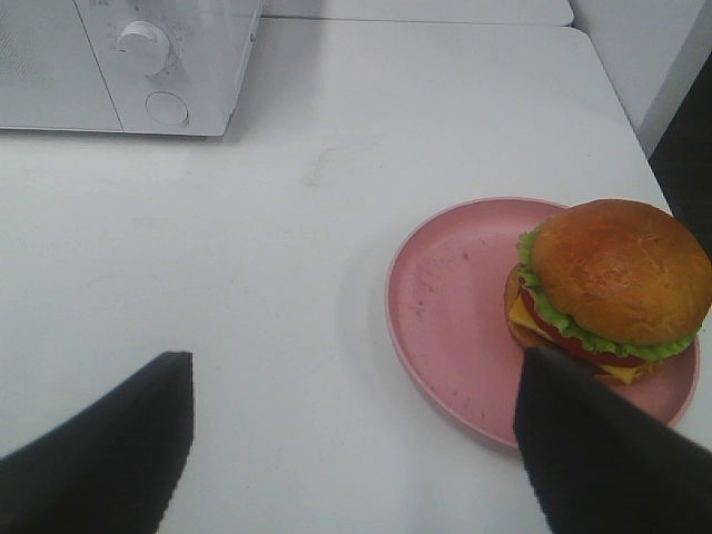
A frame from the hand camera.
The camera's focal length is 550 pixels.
Would the hand remain short of the burger located at (613, 290) following a 30 centimetres forward move along its axis? Answer yes or no.
Answer: no
how far forward along the gripper's pointing direction is the pink plate located at (450, 306) relative to the finger tips
Answer: 26.0 centimetres
what sideways move puts the gripper in line with the burger located at (613, 290)?
Answer: right by 14.4 centimetres
Gripper needs to go left or right to reach the pink plate located at (450, 306)?
Answer: right
